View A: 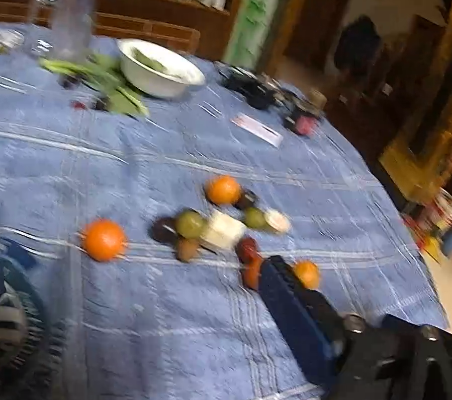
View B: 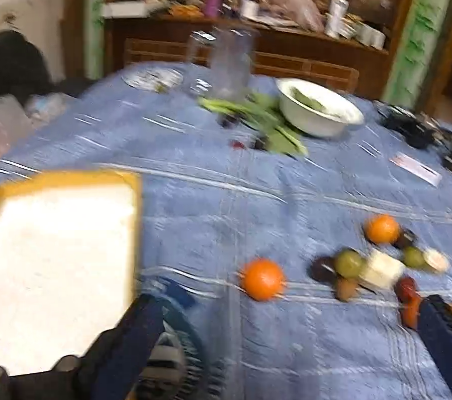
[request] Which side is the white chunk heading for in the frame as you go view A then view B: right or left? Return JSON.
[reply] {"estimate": "right"}
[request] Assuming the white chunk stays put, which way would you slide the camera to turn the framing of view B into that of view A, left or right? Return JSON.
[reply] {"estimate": "right"}
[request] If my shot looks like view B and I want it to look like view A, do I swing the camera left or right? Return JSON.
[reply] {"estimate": "right"}
